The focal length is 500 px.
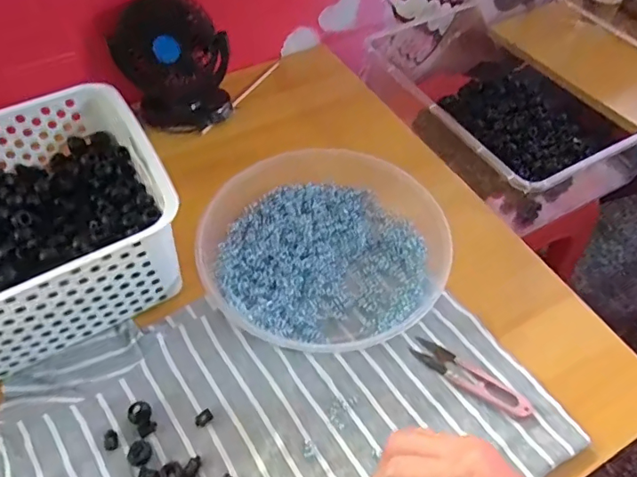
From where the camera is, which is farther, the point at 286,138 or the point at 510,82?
the point at 510,82

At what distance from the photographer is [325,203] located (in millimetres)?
520

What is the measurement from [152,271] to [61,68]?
1.105ft

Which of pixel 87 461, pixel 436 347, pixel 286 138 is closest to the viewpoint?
pixel 87 461

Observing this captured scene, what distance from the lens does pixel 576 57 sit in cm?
83.4

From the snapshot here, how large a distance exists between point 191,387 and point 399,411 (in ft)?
0.561

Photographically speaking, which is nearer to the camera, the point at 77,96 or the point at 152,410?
the point at 152,410

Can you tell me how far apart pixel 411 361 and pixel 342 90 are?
1.253ft

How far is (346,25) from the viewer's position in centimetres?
71.6

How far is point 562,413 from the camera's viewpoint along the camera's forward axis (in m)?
0.403

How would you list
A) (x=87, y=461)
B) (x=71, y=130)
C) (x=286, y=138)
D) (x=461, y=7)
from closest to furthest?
(x=87, y=461), (x=71, y=130), (x=286, y=138), (x=461, y=7)

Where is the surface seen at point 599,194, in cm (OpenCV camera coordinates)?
(39.7, -6.2, 71.3)

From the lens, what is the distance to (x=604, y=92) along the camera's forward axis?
2.734ft

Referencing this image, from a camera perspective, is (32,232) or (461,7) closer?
(32,232)

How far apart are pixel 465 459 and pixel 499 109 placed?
22.65 inches

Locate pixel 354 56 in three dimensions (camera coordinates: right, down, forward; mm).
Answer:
(53, -270, 747)

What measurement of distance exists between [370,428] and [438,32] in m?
0.674

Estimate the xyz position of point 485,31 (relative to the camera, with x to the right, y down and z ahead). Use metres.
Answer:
(0.282, -0.350, 0.852)

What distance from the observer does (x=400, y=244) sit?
0.489 m

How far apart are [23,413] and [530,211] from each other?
571 millimetres

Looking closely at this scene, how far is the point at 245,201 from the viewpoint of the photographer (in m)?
0.518

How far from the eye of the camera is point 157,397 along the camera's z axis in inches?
16.09

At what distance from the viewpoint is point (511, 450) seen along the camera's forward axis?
0.386 m
